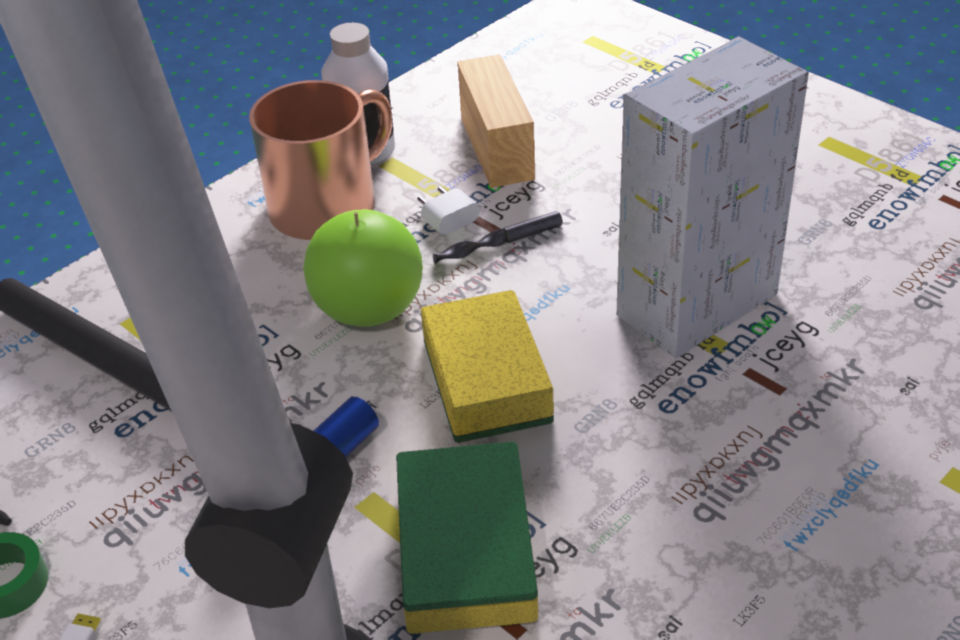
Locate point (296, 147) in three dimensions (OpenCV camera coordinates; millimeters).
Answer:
(-132, -124, 940)

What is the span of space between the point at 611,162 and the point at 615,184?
3.0 centimetres

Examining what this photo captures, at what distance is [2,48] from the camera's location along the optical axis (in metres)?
3.05

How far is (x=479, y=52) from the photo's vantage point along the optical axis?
3.898 feet

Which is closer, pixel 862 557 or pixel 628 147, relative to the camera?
pixel 862 557

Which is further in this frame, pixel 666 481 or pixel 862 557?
pixel 666 481

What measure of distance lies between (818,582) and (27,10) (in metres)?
0.54

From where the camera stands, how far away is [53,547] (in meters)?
0.79

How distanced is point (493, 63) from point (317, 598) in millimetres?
580

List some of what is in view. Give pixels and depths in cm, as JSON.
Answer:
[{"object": "box", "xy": [706, 192], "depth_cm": 80.2}, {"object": "mug", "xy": [317, 165], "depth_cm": 95.2}]

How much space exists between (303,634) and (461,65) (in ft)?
1.90

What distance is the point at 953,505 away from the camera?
2.563 ft

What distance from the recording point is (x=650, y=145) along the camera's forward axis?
798 mm

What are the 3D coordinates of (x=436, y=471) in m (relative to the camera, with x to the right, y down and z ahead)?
(-0.026, 0.091, 0.783)

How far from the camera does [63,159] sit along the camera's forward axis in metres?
0.45

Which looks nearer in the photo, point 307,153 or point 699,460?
point 699,460

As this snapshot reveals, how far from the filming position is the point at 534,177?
103.9 cm

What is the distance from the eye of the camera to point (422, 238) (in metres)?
0.99
